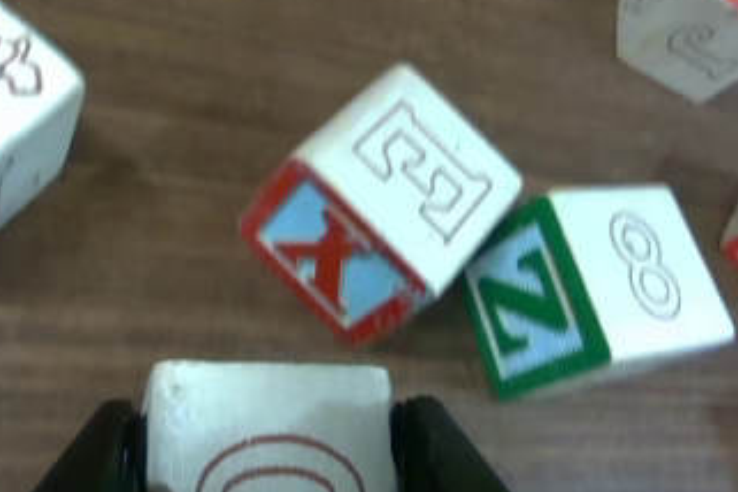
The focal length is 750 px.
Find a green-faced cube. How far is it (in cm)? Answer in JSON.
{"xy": [592, 293], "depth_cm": 11.8}
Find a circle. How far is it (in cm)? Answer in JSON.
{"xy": [265, 444], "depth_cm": 8.7}
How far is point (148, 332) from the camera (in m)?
0.121
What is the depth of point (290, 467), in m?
0.087
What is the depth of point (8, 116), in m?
0.098
